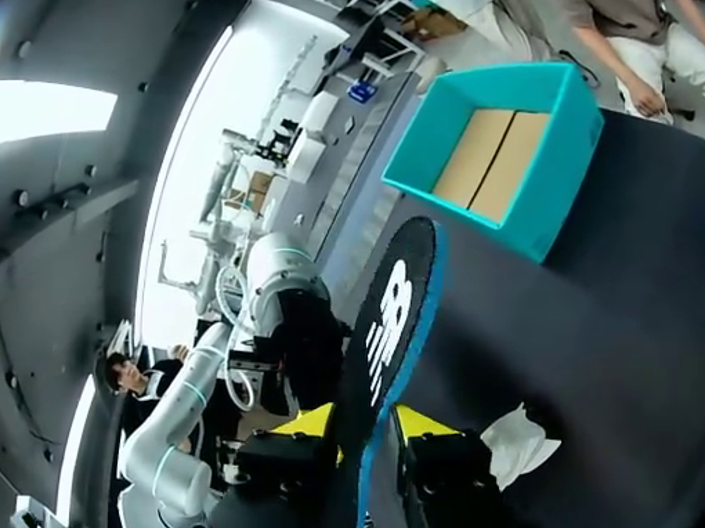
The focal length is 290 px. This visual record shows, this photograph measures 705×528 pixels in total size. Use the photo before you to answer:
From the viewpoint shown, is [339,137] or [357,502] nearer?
[357,502]

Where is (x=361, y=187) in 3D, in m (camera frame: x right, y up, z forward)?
(0.036, 0.329, 1.215)

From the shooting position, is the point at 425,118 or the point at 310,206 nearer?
the point at 425,118

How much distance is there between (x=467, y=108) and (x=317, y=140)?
56.26 inches

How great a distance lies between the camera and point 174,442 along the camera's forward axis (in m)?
0.42

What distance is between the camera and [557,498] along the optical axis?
0.718 feet

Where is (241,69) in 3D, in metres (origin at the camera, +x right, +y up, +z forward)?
(-1.727, 3.056, 3.527)

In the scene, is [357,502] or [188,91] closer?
[357,502]

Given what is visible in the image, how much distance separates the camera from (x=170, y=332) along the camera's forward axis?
4835 mm

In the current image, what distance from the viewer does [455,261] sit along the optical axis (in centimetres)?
56.0

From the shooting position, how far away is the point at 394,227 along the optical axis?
793mm

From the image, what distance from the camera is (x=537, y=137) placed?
441 mm

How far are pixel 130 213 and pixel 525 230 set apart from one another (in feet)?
17.34

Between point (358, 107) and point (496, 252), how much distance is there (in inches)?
53.74

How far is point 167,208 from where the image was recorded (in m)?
4.06

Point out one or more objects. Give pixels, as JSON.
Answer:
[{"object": "insole", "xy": [379, 333]}]

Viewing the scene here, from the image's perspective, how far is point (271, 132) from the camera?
3.64 meters

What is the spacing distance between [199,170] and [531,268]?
4768 millimetres
